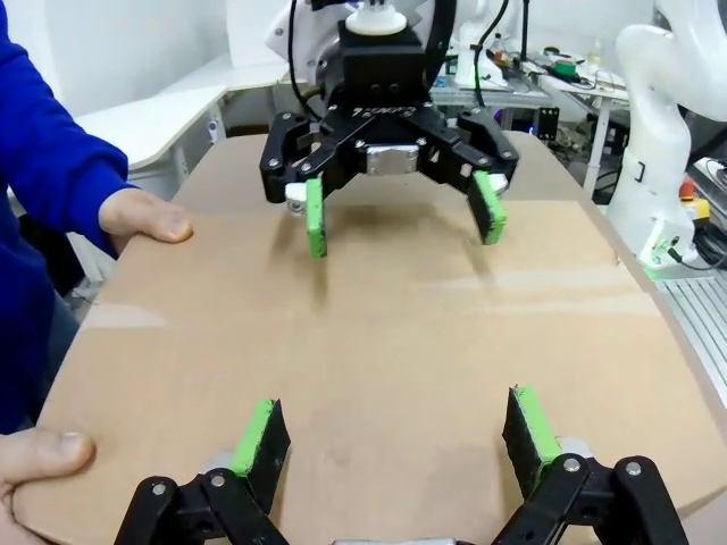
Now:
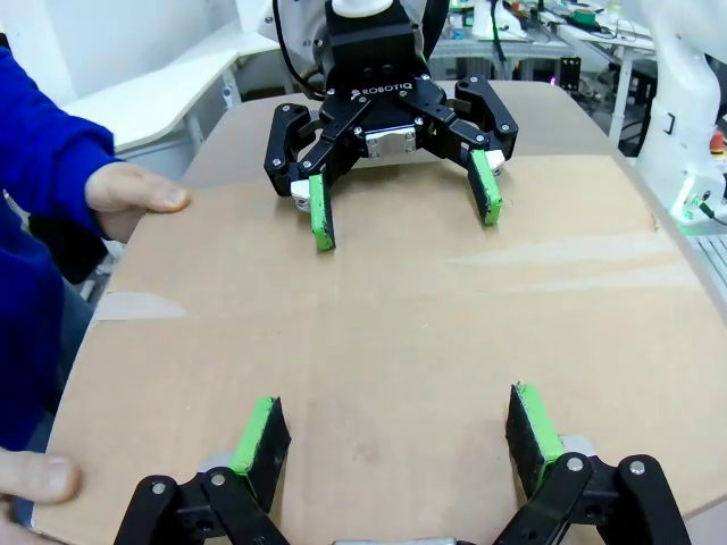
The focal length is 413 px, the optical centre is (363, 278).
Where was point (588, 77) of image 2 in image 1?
[567, 127]
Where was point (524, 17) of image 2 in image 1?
[506, 67]
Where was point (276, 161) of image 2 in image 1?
moved
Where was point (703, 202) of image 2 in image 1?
[671, 247]
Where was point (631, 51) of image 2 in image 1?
[608, 102]
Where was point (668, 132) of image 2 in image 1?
[638, 180]
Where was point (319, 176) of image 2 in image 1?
moved
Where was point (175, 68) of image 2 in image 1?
[165, 98]
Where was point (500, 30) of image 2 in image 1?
[482, 79]
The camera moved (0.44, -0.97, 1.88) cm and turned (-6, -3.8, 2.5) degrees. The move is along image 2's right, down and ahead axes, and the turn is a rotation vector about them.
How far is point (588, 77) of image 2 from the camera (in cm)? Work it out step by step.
Same point in image 1: (567, 127)
Lens distortion: too large to triangulate
Depth by eye ≈ 281.9 cm
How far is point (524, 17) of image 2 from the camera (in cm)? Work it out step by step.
Same point in image 1: (506, 67)
Lens distortion: too large to triangulate
Depth by eye ≈ 156.4 cm
